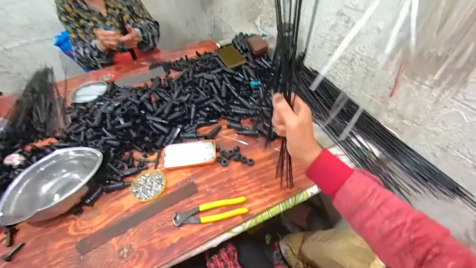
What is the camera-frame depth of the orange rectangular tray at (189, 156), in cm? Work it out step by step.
Edge pixels: (163, 158), (216, 150)
Actual size across the view ≈ 15.0 cm
Apparent size = √((216 - 163)² + (158 - 150)²) = 54 px
Focal length ≈ 200 px
Depth = focal length · actual size / apparent size = 200 · 15.0 / 54 = 55.6 cm
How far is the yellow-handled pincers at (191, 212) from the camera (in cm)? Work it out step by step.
Edge pixels: (172, 217), (246, 201)
Actual size across the view ≈ 17.1 cm
Apparent size = √((246 - 172)² + (217 - 201)²) = 76 px
Depth = focal length · actual size / apparent size = 200 · 17.1 / 76 = 45.0 cm
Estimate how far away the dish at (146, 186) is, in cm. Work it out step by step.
Edge pixels: (130, 185), (165, 185)
Actual size across the view ≈ 9.0 cm
Apparent size = 165 - 130 = 35 px
Depth = focal length · actual size / apparent size = 200 · 9.0 / 35 = 51.4 cm
